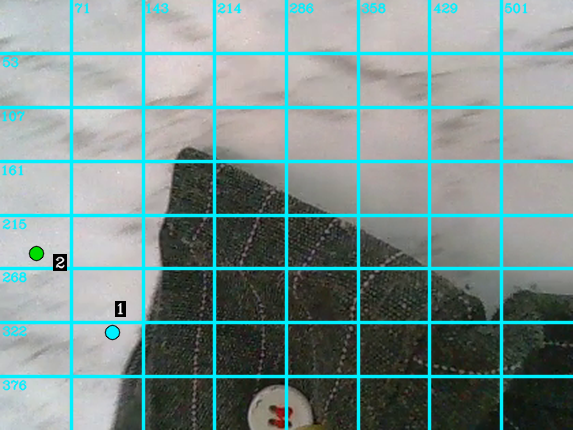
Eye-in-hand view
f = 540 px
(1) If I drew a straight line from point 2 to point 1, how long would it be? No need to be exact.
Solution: 1 inch
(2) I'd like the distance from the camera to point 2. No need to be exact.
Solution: 5 inches
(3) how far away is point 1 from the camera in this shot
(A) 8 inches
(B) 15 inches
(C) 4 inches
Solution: C
